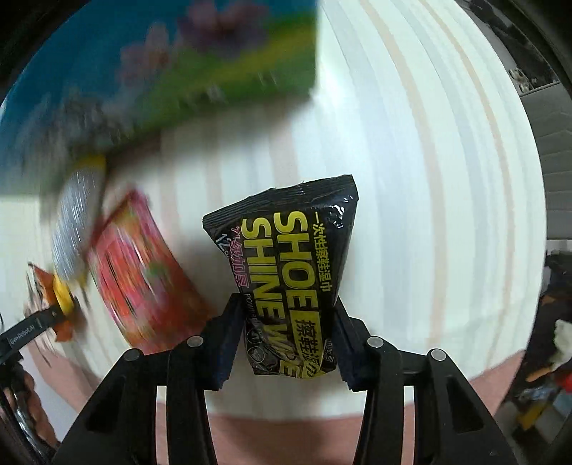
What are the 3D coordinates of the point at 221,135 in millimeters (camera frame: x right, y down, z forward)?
(-38, -62, 116)

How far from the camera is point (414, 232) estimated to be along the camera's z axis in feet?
0.360

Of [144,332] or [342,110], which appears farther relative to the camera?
[144,332]

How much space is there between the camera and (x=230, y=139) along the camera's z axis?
11.6cm

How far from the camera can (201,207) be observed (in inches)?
4.78

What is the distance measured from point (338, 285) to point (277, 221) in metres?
0.036

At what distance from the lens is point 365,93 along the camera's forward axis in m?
0.104

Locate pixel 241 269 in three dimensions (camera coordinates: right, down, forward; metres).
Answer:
(-0.019, 0.012, 0.091)

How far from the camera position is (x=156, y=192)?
0.124 meters

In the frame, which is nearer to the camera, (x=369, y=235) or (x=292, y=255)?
(x=292, y=255)

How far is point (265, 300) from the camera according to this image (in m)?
0.093

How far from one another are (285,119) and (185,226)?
8.6cm

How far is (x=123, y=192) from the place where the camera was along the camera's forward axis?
0.127 metres

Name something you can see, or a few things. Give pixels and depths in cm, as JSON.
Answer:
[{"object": "black shoe-wipe pack", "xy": [289, 272], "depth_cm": 8.5}]

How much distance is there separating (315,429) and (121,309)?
0.606 feet

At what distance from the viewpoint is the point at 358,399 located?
0.124 m

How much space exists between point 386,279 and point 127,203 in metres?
0.177

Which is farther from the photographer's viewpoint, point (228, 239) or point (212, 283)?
point (212, 283)
